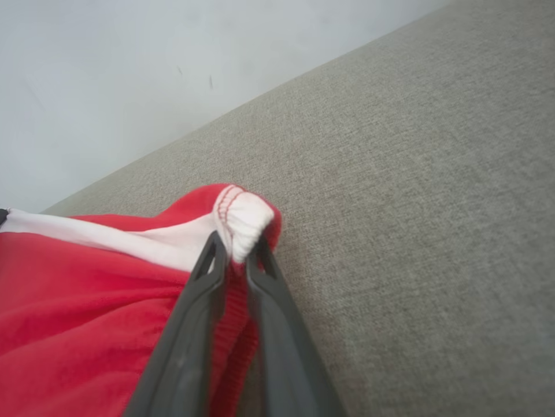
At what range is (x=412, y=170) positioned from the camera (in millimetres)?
129

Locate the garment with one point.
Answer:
(49, 324)

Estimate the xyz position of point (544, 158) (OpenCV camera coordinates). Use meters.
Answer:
(0.095, -0.018, 0.109)

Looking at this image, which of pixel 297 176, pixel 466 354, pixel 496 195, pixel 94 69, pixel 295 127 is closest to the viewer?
pixel 466 354

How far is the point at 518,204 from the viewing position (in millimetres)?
102

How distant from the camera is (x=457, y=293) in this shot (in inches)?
3.56

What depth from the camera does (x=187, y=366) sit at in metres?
0.06

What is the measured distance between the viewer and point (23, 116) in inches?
17.30

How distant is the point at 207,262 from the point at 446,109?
13.5 centimetres

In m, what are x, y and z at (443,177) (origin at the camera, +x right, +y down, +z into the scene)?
(0.066, -0.012, 0.120)

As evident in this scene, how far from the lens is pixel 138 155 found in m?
0.50

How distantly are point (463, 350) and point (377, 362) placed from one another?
0.92 inches

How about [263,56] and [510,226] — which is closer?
[510,226]

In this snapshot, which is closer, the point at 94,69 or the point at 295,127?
the point at 295,127

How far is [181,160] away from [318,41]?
28.4 cm

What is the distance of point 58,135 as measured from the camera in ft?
1.52

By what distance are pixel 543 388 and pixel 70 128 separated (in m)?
0.60

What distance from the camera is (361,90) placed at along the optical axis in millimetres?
194
